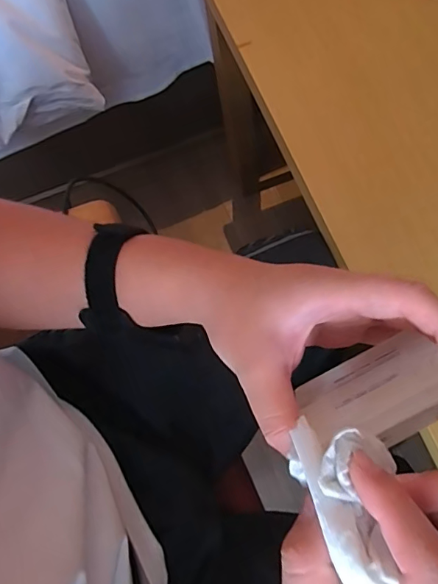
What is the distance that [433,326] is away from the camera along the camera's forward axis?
0.626ft

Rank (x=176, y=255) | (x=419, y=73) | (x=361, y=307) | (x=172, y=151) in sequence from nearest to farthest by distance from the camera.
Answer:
(x=361, y=307)
(x=176, y=255)
(x=419, y=73)
(x=172, y=151)

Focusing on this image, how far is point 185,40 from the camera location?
81.1 cm

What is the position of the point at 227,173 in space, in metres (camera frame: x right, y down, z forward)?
(0.028, -0.285, 1.106)

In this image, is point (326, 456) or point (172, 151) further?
point (172, 151)

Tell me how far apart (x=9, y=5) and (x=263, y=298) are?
63.1 cm

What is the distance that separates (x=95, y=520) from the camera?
324 millimetres

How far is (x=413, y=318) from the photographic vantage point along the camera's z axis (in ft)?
0.64

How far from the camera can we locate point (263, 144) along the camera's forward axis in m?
1.03

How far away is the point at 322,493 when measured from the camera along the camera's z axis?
0.563 ft

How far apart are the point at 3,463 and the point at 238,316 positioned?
0.566ft

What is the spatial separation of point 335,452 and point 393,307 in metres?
0.07

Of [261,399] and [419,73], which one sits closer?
[261,399]

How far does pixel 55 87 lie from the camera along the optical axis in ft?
2.38

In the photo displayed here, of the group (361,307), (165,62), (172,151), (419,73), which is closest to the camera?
(361,307)

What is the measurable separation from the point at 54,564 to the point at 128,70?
775mm

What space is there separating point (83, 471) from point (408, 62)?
0.59 meters

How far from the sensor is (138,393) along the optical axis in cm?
44.8

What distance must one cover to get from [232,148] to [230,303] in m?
0.87

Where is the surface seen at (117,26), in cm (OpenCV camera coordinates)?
(-15.6, -42.9, 76.6)

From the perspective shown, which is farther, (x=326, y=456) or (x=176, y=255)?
(x=176, y=255)

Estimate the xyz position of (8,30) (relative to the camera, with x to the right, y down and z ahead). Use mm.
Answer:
(-273, -350, 657)

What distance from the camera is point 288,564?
0.17m
